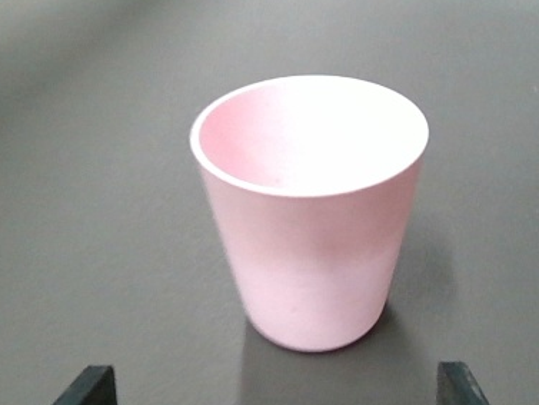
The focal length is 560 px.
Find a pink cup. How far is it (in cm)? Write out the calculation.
Position in the image: (308, 160)
Endpoints: (290, 78), (371, 325)
Apparent span = sqrt((371 - 290)**2 + (325 - 78)**2) = 260 px
Real span ~ 9.8 cm
Depth = focal length * real span / apparent span = 560 * 9.8 / 260 = 21.1 cm
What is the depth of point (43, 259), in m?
0.25
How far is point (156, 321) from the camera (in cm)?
22.0
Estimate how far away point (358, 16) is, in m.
0.51
